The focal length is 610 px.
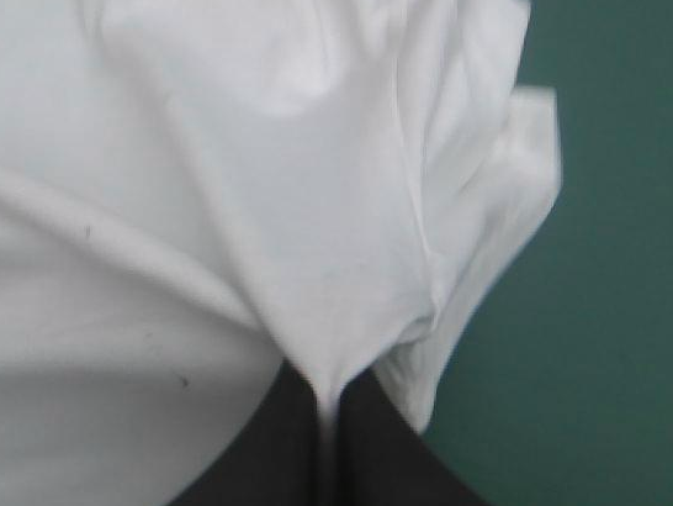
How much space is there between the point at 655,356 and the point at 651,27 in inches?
6.05

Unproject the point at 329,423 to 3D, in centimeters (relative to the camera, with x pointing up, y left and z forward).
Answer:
(-2.8, 0.1, 10.2)

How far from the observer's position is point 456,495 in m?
0.07

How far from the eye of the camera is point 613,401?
29.0cm

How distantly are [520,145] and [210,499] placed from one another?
257mm

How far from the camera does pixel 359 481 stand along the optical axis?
0.08 meters

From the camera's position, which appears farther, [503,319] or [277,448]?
[503,319]

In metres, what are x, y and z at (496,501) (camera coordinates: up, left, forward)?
(-0.116, -0.074, 0.292)

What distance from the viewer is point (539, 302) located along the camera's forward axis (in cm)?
29.4

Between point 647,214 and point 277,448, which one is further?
point 647,214

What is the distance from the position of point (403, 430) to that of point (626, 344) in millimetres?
238

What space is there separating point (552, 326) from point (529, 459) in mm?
63

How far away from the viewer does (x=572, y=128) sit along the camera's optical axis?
29.4cm

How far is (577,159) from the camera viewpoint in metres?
0.29

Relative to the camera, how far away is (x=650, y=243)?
0.29 metres

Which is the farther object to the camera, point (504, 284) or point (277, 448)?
point (504, 284)

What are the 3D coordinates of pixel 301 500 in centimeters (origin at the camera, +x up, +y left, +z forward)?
(-2.9, 0.4, 7.2)

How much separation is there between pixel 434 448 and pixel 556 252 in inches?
4.32

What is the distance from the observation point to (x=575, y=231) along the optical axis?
11.54 inches

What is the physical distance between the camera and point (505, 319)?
0.966 ft

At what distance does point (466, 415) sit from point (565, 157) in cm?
13.1
